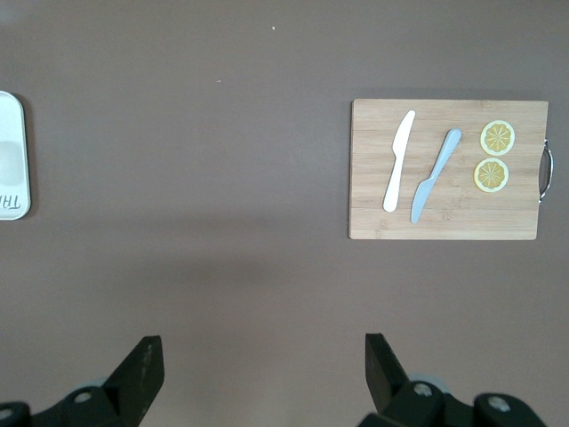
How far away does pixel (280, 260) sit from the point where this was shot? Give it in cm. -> I'd say 61.7 centimeters.
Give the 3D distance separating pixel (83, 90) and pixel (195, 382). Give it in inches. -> It's about 22.0 inches.
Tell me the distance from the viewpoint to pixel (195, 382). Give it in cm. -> 64.1 centimeters, roughly.
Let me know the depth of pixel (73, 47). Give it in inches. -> Roughly 22.8 inches from the viewpoint.
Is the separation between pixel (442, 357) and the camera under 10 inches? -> No
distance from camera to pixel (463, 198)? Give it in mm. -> 591 millimeters from the camera.
